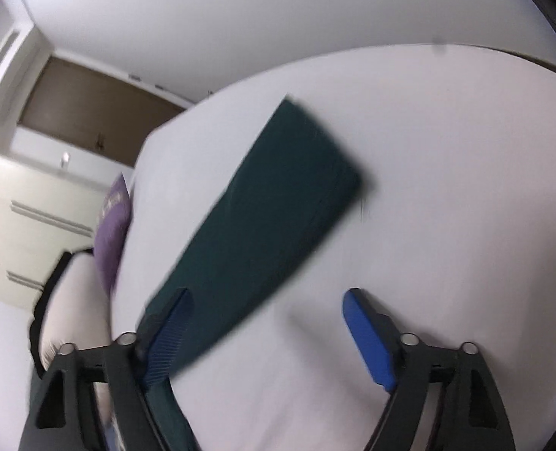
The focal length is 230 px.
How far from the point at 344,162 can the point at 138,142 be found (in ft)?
8.733

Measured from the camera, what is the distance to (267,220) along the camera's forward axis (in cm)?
18.8

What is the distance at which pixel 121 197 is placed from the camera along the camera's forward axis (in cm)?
87.3

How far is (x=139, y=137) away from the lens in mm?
2107

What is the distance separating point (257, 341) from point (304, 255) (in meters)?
0.078

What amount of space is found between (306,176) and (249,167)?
3.06 inches

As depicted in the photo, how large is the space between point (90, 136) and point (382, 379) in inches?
110.99

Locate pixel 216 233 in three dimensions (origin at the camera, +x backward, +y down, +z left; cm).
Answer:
(-24.4, 0.9, 6.6)

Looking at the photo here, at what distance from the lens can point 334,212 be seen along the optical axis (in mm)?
148

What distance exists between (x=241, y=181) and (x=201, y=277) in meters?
0.113

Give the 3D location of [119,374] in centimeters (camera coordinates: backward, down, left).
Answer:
(-5.1, 4.8, 5.0)

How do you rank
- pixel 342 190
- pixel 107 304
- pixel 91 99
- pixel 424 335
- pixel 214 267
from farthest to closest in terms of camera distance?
pixel 91 99, pixel 107 304, pixel 214 267, pixel 342 190, pixel 424 335

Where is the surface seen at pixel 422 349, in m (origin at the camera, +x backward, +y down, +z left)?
(-0.066, 0.045, -0.054)

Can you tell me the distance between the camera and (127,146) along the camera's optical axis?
6.748 feet

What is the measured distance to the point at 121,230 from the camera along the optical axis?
0.725m

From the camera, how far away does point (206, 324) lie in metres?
0.215

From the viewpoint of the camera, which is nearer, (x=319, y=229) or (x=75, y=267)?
(x=319, y=229)

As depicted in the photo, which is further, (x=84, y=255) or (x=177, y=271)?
(x=84, y=255)

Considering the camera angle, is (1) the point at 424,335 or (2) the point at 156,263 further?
(2) the point at 156,263

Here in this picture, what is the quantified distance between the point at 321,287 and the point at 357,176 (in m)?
0.074

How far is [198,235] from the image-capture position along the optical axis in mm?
276

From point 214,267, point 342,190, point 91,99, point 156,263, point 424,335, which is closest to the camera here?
point 424,335

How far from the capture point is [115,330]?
714mm
